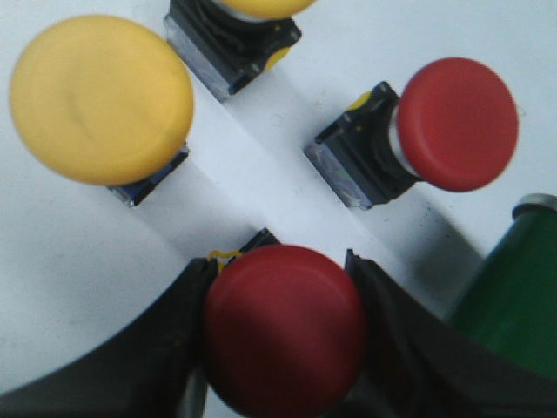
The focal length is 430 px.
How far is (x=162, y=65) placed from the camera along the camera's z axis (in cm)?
9.8

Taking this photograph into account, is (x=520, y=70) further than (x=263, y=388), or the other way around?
(x=520, y=70)

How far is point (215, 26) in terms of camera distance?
0.131 metres

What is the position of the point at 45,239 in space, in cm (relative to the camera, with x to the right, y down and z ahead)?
(-8.5, 1.8, 15.6)

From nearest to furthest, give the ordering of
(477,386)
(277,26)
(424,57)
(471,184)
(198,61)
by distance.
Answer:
(477,386)
(471,184)
(277,26)
(198,61)
(424,57)

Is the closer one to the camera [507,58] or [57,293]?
[57,293]

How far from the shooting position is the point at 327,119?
0.626ft

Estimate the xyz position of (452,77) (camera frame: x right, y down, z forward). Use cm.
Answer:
(4.8, -3.1, 12.0)

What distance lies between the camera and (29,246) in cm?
15.4

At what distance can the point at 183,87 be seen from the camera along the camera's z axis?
10.0cm

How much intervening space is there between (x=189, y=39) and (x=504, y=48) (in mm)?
165

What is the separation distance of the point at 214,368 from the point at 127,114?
0.197 feet

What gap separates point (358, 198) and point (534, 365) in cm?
8.0

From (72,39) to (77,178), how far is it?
3.0cm

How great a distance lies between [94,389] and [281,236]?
12.2cm

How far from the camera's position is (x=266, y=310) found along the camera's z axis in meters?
0.097

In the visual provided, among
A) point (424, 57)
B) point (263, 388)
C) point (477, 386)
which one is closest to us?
point (477, 386)

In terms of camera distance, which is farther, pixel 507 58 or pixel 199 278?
pixel 507 58

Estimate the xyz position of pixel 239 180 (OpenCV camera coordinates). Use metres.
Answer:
(-0.016, -0.004, 0.178)

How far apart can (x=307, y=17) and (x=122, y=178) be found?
13.0 cm

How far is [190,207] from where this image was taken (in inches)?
6.74

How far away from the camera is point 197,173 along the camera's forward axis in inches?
6.81

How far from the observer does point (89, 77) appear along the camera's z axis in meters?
0.093
